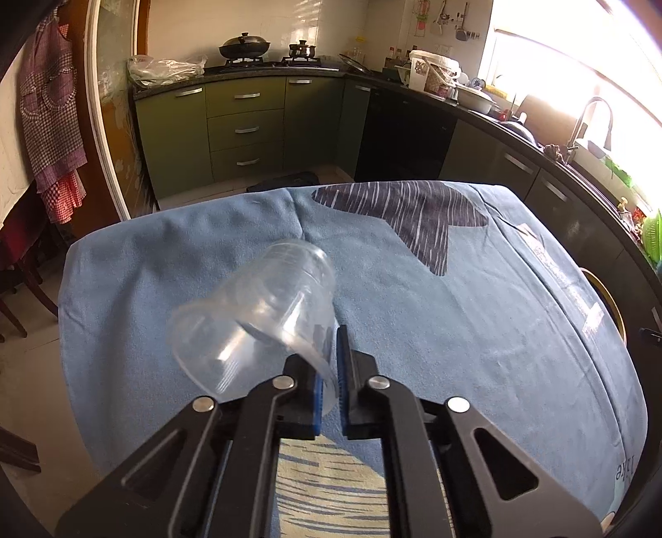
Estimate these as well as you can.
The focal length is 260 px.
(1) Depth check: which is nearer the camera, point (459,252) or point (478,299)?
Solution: point (478,299)
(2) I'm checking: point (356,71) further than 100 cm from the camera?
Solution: yes
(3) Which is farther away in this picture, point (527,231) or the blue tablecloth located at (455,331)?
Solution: point (527,231)
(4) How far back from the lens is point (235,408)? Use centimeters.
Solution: 7
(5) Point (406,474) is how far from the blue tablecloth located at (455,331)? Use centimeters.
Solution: 16
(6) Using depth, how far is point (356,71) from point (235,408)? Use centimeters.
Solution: 197
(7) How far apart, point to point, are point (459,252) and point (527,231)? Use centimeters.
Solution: 18
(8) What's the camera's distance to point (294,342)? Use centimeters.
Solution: 9
